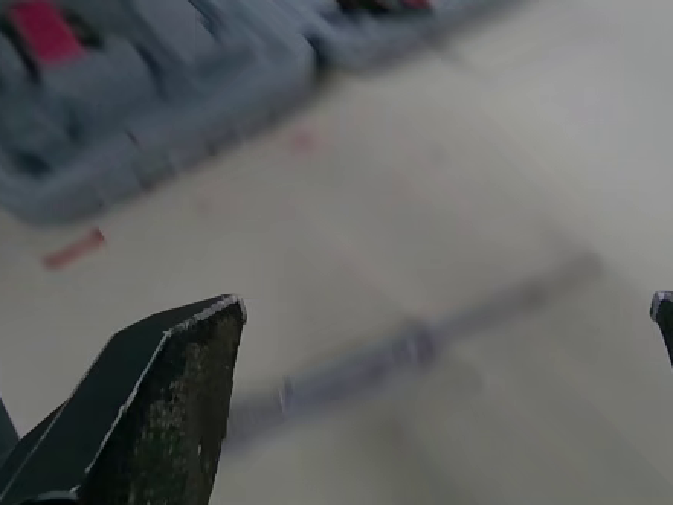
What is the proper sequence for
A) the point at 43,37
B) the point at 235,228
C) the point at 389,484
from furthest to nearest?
the point at 43,37 > the point at 235,228 > the point at 389,484

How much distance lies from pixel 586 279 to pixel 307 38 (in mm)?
139

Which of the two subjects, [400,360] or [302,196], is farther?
[302,196]

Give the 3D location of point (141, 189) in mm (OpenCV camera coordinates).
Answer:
(-66, -21, 213)

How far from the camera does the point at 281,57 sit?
23.3 cm

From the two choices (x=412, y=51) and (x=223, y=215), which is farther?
(x=412, y=51)

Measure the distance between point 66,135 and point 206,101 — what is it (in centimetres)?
4.9

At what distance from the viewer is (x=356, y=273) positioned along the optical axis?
0.624ft

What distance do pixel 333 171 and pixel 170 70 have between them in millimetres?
74

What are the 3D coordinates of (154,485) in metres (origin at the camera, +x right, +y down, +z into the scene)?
(-0.020, 0.026, 0.066)

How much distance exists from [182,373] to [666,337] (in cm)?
7.5

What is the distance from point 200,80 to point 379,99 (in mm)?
68

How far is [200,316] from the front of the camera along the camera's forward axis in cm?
8.4

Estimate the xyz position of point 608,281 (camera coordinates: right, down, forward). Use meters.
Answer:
(0.085, 0.009, 0.180)

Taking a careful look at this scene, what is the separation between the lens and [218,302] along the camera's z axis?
9.3 cm

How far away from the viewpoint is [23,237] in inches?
8.15

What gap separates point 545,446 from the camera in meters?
0.146

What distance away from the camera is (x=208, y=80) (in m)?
0.232

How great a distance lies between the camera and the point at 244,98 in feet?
0.706

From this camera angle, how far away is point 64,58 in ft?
0.758

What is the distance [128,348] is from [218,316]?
0.83 inches

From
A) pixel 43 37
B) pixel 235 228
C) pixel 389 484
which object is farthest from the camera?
pixel 43 37
